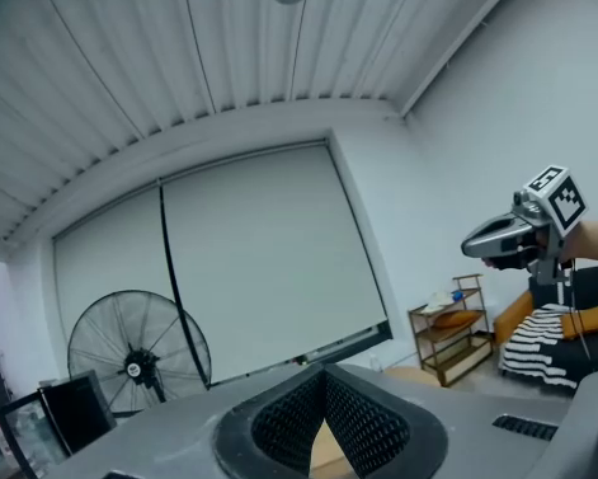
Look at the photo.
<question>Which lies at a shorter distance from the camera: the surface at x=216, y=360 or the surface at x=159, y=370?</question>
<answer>It looks like the surface at x=159, y=370 is nearer.</answer>
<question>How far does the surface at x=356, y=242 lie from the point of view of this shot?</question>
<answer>That's 1.77 metres.</answer>
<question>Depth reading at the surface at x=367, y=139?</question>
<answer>Roughly 1.85 metres from the viewpoint.</answer>
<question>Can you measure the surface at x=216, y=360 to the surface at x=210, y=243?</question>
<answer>1.01 metres or so.</answer>
